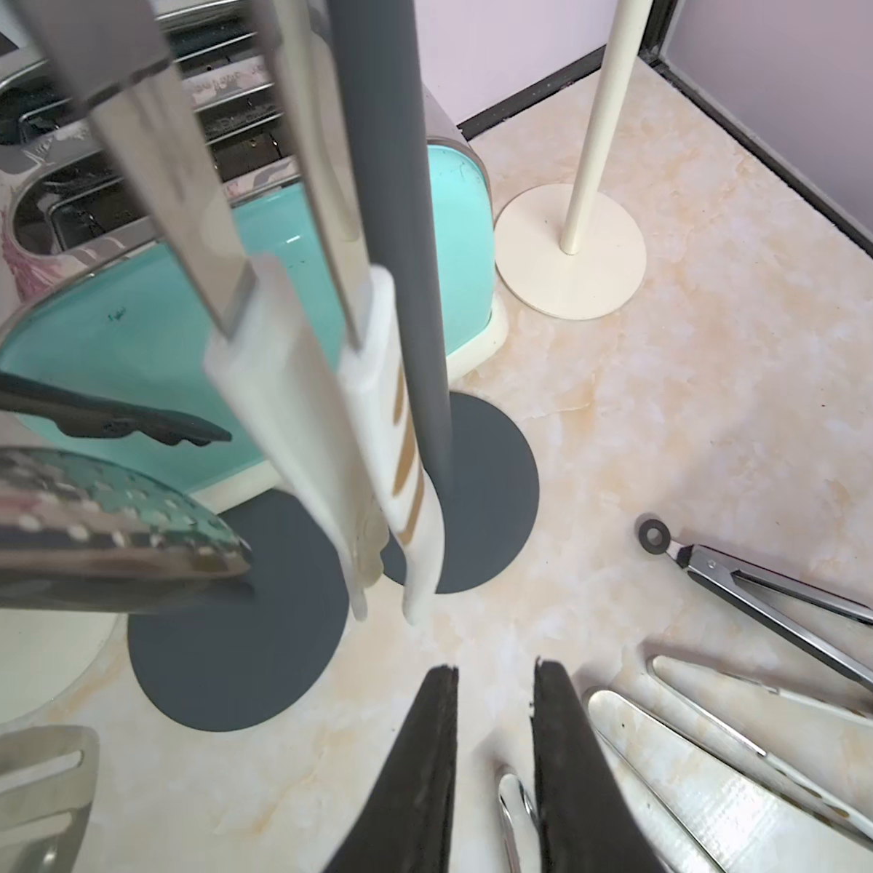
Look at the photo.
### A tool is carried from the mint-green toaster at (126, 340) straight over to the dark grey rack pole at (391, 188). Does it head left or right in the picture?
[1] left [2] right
[2] right

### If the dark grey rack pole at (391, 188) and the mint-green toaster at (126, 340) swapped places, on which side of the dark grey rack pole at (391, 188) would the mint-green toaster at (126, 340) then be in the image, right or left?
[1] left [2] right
[2] right

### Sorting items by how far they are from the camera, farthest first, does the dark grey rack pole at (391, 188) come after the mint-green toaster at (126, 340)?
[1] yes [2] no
[1] yes

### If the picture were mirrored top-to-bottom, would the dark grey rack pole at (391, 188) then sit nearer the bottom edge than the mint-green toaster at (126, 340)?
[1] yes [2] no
[1] yes

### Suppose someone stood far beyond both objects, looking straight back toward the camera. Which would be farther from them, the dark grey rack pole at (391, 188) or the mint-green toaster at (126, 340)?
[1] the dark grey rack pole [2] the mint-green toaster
[1] the dark grey rack pole

